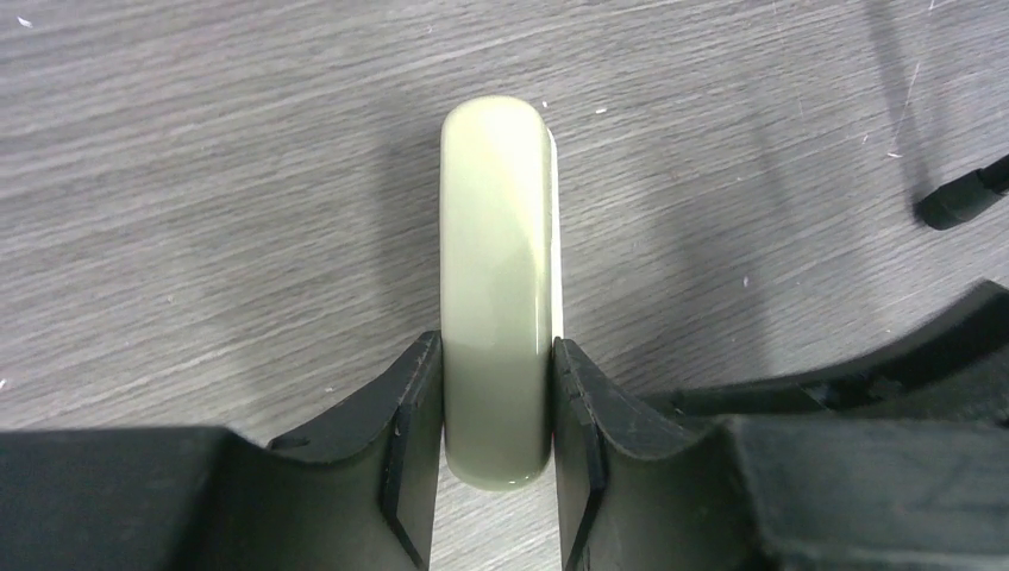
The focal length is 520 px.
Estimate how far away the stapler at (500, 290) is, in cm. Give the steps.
True size ≈ 10.2 cm
Edge pixels: (499, 96), (503, 490)
Apparent size = sqrt((503 - 499)^2 + (490 - 96)^2) = 394 px
Distance = focal length * true size / apparent size = 520 * 10.2 / 394 = 13.5 cm
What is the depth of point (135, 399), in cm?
15.3
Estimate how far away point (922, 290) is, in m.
0.234
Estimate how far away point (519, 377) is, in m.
0.131
